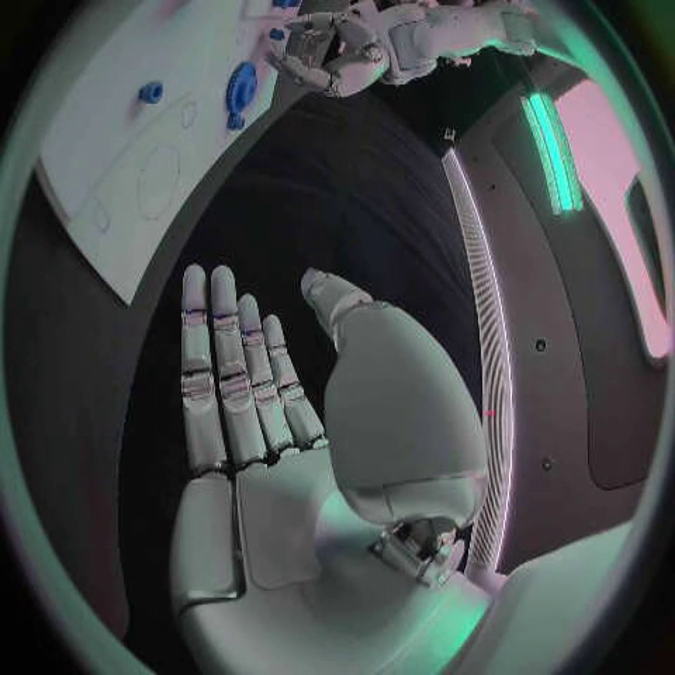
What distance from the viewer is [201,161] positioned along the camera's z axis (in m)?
0.17
